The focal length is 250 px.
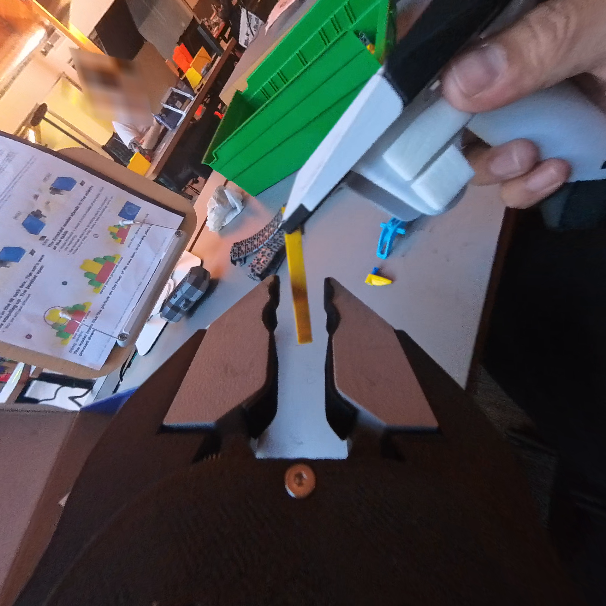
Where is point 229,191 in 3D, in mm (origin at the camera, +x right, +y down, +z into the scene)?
(-137, -208, 476)

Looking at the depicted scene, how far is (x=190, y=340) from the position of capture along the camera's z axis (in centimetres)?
8.9

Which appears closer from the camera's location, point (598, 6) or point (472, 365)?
point (598, 6)

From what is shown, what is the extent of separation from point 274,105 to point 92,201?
334mm

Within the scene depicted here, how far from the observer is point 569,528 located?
188mm

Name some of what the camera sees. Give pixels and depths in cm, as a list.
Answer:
- green bin (295, 98): 31.6 cm
- printed sheet (82, 255): 40.2 cm
- long flat yellow strip (300, 295): 13.9 cm
- grey brick model (187, 298): 41.7 cm
- grey table (426, 311): 19.0 cm

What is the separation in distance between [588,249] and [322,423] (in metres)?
0.220

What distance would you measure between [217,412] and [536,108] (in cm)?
16.7

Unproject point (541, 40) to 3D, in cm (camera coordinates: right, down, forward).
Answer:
(7.5, -8.2, 8.0)

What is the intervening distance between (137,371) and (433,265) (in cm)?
54.3

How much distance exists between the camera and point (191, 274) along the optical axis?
41.4 centimetres

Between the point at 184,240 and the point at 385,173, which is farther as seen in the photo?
the point at 184,240

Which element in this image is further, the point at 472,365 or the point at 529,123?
the point at 472,365

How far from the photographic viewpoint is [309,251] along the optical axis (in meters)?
0.310

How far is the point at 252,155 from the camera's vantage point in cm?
40.0

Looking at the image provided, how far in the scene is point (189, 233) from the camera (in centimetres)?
46.8

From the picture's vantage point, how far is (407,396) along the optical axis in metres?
0.070

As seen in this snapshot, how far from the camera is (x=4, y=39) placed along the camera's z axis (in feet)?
14.252
